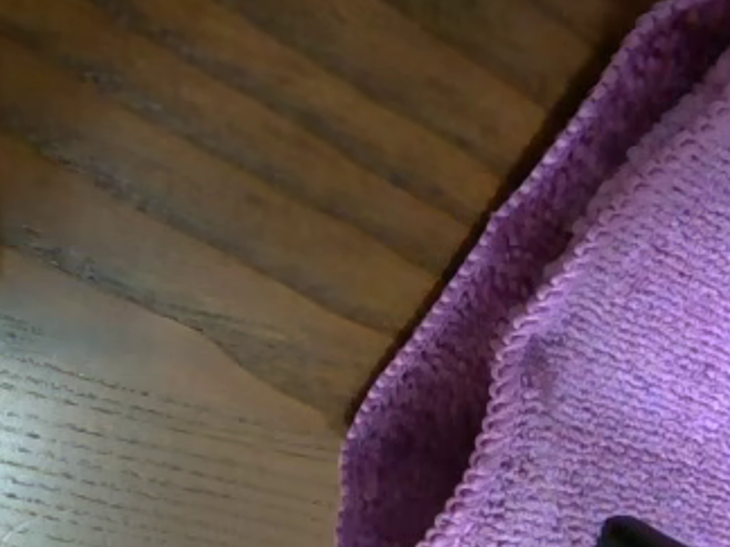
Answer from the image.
Is the separation between the spot at 91,487 and the camera under 7 cm? (yes/no)
No
Estimate, in the real 3D scene, the distance from the spot at 158,485 to the spot at 91,487. In cm, please. Just the number.
1.3
I'd like the distance from the camera to the spot at 194,127. In cm, please. Just the number.
10.7
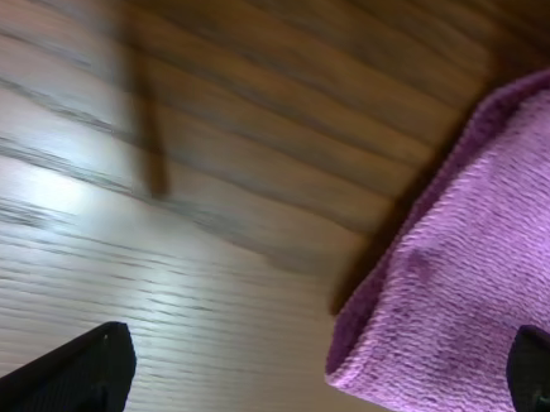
Is the separation between the spot at 452,363 and the camera under 21 cm? (yes/no)
Yes
Estimate, in the real 3D scene, the distance from the spot at 51,17 to the spot at 135,255. In cm, please. Just the number.
6.6
I'd like the distance from the camera to the spot at 362,169. In cm, please. Just the number.
12.3
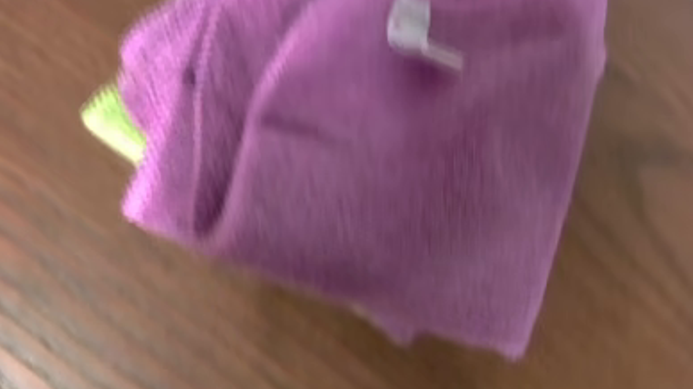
Is the separation between the spot at 597,59 and the camera under 10 cm? (yes/no)
No
Estimate, in the real 3D scene, the distance from the spot at 415,6 to the spot at 377,232. In cm, please. Just the number.
8.7
I'd like the distance from the camera to the spot at 415,6. In cm, please. Just the number.
21.2
